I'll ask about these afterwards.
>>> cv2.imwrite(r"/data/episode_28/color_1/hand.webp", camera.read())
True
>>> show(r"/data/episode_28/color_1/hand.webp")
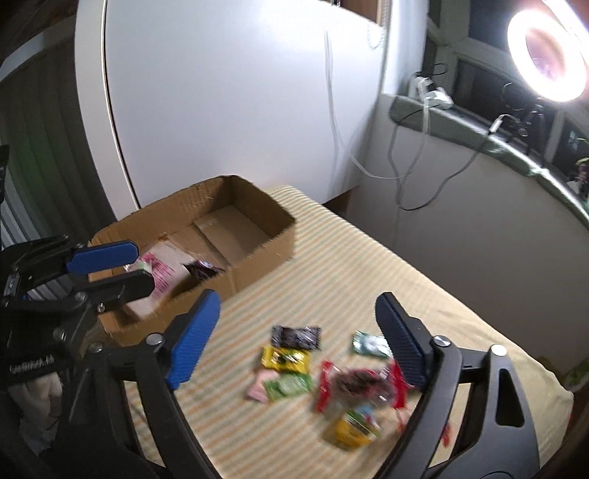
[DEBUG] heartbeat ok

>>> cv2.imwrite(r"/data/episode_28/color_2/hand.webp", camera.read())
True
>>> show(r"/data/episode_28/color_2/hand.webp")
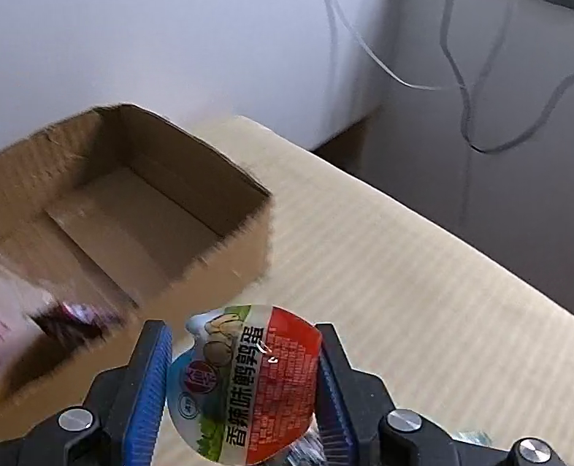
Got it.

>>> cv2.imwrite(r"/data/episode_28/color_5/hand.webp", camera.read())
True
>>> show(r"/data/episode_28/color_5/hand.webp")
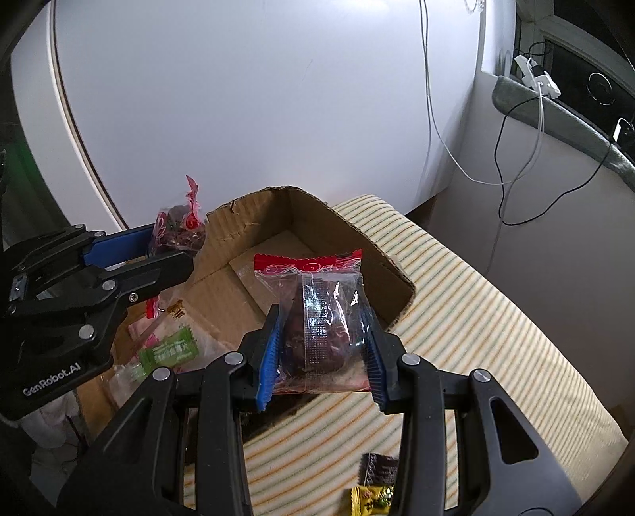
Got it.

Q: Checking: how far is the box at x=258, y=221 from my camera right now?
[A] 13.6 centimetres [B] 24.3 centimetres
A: [B]
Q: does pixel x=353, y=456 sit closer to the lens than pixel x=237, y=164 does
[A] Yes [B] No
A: [A]
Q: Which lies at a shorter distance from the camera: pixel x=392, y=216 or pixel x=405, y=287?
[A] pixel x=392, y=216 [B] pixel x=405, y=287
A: [B]
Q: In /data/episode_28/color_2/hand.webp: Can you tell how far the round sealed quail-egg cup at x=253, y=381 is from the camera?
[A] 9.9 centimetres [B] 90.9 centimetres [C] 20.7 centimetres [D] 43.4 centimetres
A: [A]
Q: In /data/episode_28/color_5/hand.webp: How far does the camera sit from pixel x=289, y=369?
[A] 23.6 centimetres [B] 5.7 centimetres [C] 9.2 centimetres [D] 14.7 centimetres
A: [C]
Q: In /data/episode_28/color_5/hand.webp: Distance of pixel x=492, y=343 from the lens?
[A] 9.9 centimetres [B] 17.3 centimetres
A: [B]
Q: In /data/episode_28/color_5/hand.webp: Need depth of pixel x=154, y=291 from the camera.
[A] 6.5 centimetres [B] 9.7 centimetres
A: [B]
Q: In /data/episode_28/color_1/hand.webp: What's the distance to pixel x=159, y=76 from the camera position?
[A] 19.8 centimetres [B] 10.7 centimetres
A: [A]
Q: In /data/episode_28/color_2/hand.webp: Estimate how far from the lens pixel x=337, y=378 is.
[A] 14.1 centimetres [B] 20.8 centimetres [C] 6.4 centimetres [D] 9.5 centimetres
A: [D]
